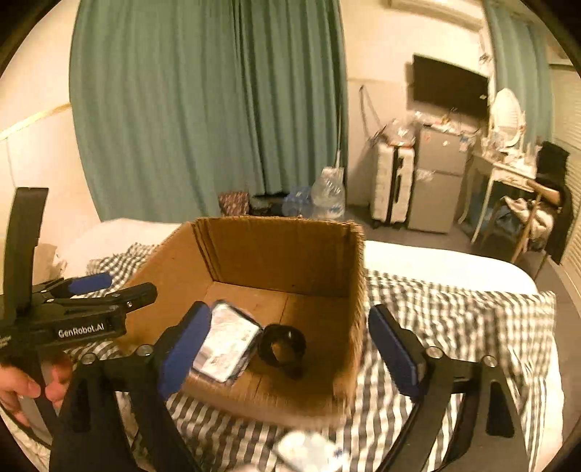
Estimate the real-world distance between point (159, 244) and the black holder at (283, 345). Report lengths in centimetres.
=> 48.3
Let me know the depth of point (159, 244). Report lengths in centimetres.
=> 54.7
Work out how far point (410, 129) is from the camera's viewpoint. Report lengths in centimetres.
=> 132.4
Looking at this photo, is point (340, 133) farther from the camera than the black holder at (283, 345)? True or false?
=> true
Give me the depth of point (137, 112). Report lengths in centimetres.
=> 78.0
